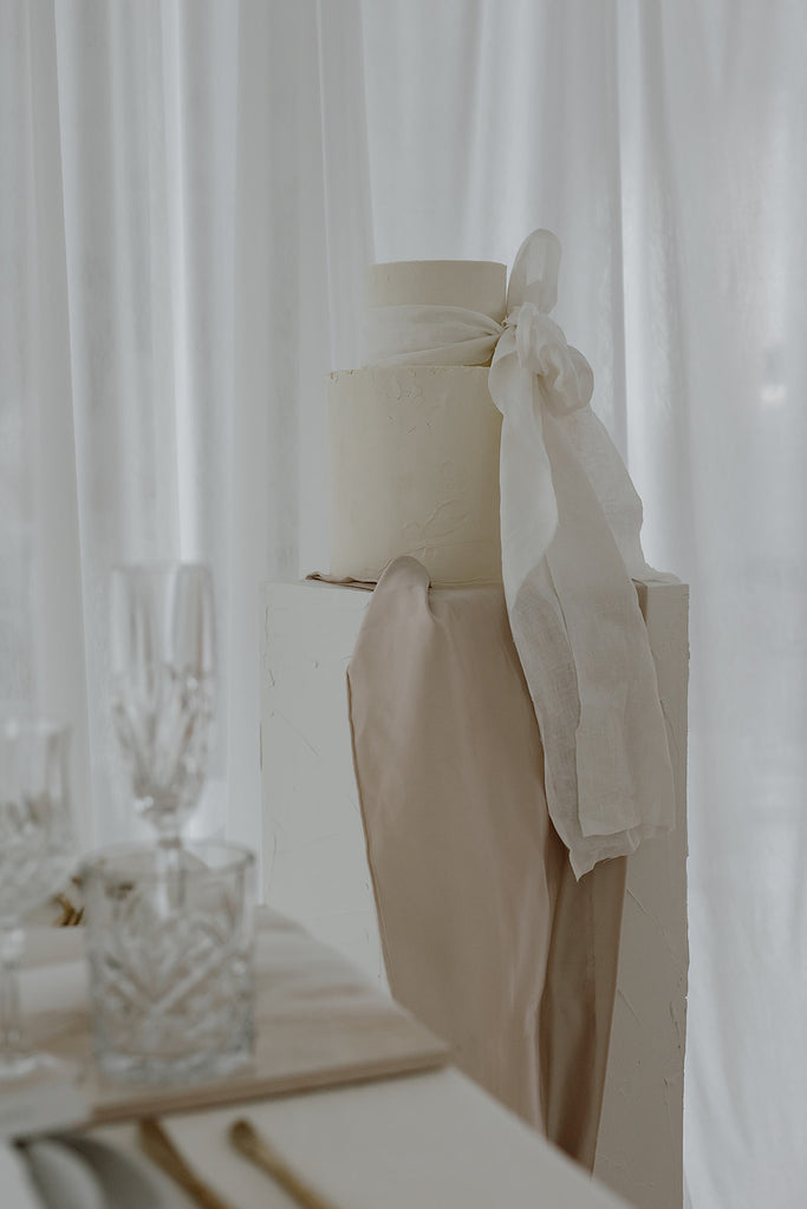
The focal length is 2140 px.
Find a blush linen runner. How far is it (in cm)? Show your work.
Pixel: (480, 858)
Opposite edges: (397, 563), (576, 1158)
Apparent span = √((576 - 397)² + (1158 - 563)²) = 621 px
Actual span ≈ 50.7 cm
Distance from the camera = focal length · actual span / apparent span = 2140 · 50.7 / 621 = 174.7 cm
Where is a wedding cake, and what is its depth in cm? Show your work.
Pixel: (418, 442)
Opposite edges: (434, 582), (438, 260)
Apparent span = √((438 - 434)² + (582 - 260)²) = 322 px
Actual span ≈ 27.7 cm
Distance from the camera = focal length · actual span / apparent span = 2140 · 27.7 / 322 = 184.1 cm
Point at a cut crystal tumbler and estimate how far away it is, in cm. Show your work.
Pixel: (169, 960)
Opposite edges: (169, 851), (171, 1080)
Apparent span = √((171 - 169)² + (1080 - 851)²) = 229 px
Actual span ≈ 12.0 cm
Distance from the camera = focal length · actual span / apparent span = 2140 · 12.0 / 229 = 112.1 cm
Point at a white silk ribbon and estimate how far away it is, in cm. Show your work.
Pixel: (559, 555)
Opposite edges: (525, 241), (632, 850)
Apparent span = √((632 - 525)² + (850 - 241)²) = 618 px
Actual span ≈ 51.3 cm
Distance from the camera = focal length · actual span / apparent span = 2140 · 51.3 / 618 = 177.6 cm
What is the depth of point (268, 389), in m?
2.295
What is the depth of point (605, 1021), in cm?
180.2
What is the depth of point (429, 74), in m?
2.406
